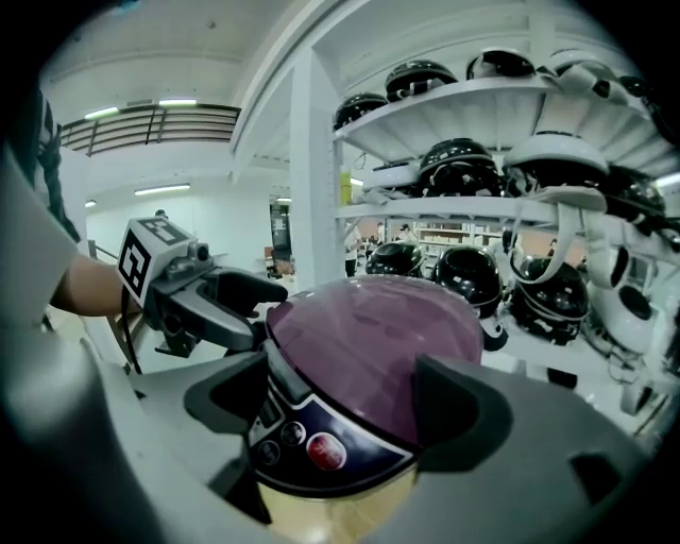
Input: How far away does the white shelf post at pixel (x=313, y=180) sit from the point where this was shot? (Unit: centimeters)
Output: ~75.7 cm.
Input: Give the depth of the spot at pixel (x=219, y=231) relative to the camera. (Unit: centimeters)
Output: ~326.2 cm.
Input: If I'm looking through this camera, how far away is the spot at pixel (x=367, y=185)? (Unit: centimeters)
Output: ~65.7 cm.
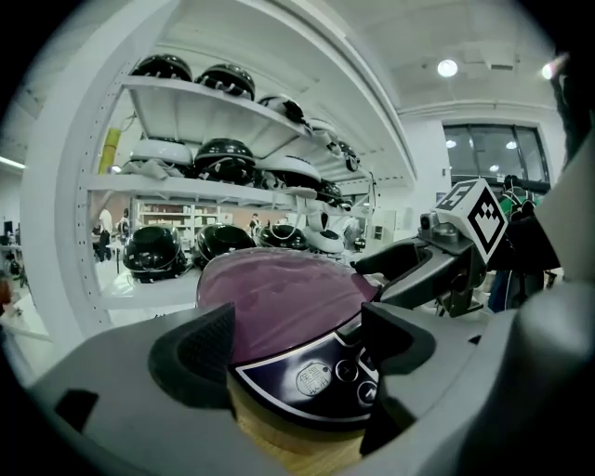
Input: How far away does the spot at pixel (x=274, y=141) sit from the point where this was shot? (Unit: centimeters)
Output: ~85.7 cm.
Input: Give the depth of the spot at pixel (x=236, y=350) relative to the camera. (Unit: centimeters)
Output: ~6.7 cm.
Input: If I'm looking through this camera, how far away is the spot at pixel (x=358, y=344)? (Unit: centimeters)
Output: ~8.8 cm.
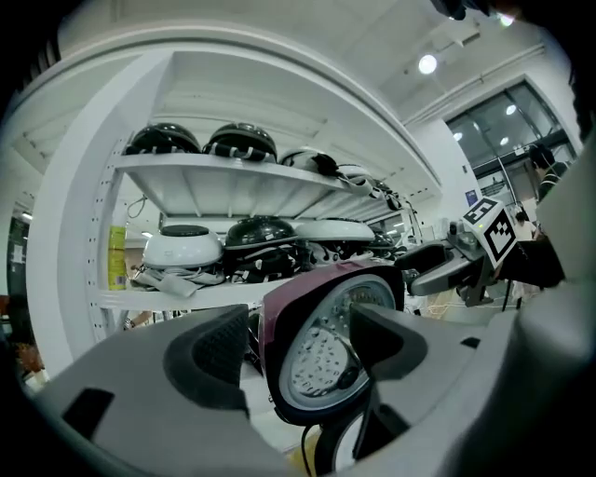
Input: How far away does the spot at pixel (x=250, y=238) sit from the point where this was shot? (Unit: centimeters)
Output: ~43.2 cm.
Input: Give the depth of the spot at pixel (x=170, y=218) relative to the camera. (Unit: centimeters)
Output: ~72.0 cm.
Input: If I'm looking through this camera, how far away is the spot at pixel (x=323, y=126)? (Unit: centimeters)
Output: ~132.7 cm.
